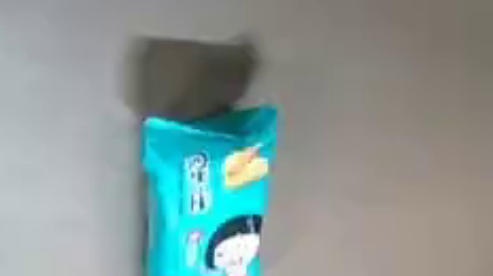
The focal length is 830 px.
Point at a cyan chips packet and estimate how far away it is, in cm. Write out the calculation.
Position in the image: (207, 166)
Opposite edges: (150, 220), (263, 218)
Size in pixels = √((263 - 150)² + (220 - 218)²) = 113 px
Real size ≈ 4.6 cm
Distance = focal length × real size / size in pixels = 830 × 4.6 / 113 = 33.8 cm
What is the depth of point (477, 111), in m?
0.438
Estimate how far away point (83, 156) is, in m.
0.334
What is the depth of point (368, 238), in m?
0.446
